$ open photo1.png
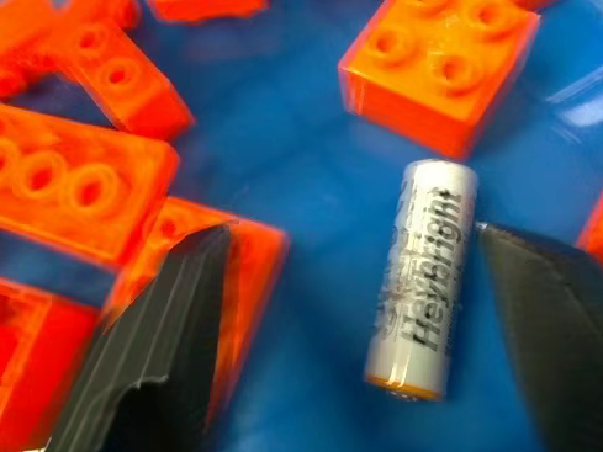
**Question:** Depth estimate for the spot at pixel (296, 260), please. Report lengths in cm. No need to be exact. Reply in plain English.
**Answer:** About 11 centimeters from the camera.

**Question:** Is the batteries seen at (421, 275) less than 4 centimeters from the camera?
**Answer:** Nope

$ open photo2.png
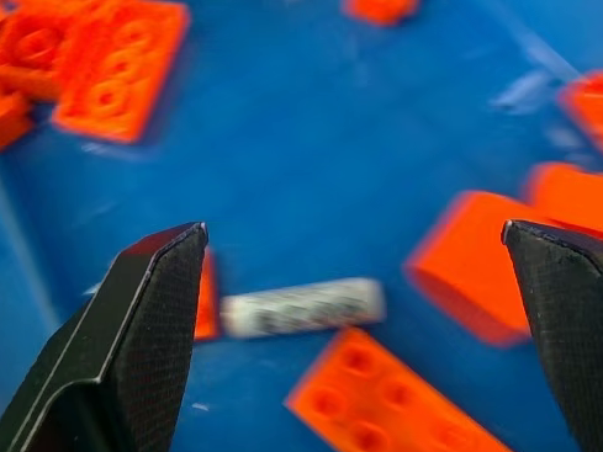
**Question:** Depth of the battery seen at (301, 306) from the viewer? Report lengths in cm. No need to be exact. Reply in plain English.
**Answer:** 14 centimeters or so.

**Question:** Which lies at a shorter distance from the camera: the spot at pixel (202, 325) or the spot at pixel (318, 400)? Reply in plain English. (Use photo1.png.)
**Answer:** The closer one is the spot at pixel (202, 325).

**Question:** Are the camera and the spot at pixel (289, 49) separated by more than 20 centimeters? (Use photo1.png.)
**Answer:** Nope

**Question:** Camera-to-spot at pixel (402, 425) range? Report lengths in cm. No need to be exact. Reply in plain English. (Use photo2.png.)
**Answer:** 13 centimeters.

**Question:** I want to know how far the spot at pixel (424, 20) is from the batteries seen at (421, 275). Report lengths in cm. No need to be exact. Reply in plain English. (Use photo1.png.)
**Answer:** 6 centimeters or so.

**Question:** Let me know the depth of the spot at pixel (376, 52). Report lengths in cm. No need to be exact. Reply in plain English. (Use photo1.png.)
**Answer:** 11 centimeters, roughly.

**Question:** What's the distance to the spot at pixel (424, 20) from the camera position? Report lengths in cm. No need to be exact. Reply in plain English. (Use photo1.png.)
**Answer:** The depth is 11 centimeters.

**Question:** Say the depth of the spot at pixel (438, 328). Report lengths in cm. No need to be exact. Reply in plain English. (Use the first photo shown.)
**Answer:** The depth is 10 centimeters.

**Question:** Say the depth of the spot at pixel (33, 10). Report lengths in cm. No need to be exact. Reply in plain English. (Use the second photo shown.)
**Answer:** Approximately 18 centimeters.

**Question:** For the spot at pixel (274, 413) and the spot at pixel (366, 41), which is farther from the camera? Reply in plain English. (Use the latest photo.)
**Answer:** The spot at pixel (366, 41), by depth.

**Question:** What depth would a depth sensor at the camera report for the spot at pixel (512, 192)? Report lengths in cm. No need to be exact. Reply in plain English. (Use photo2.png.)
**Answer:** The spot at pixel (512, 192) sits about 16 centimeters away.

